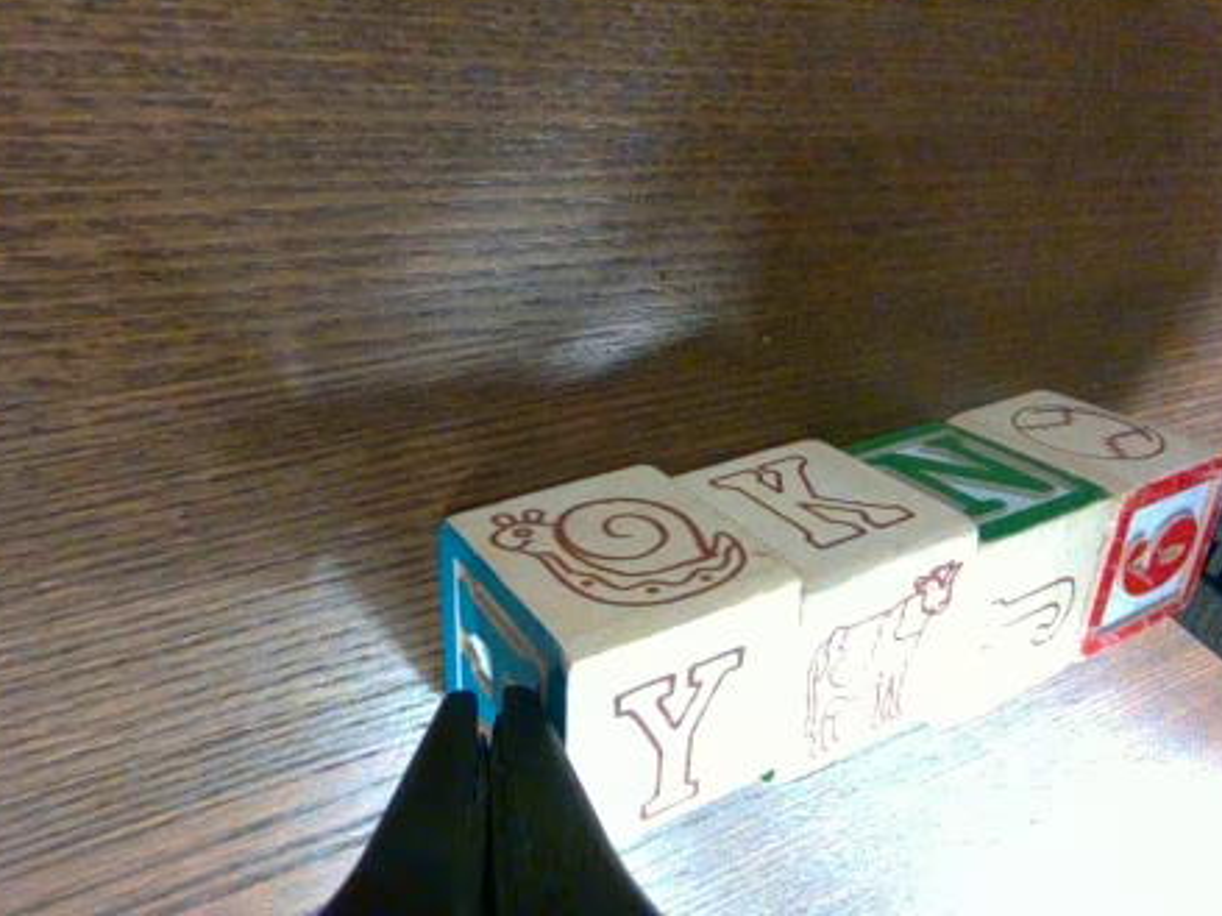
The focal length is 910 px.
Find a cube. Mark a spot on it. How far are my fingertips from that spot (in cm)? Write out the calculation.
Where the fingertips would meet: pixel (490, 737), depth: about 9.5 cm
Cube: pixel (616, 597), depth: about 9.5 cm
Forward = object depth - fingertip depth = 9.5 - 9.5 = 0.0 cm
Right of the fingertips: about 1.3 cm
Down from the fingertips: about -1.5 cm
Distance = sqrt(forward^2 + right^2 + down^2) = sqrt(0.0^2 + 1.3^2 + (-1.5)^2) = 2.0 cm
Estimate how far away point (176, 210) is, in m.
0.09
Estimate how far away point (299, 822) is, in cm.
11.8
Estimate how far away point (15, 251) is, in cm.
8.1
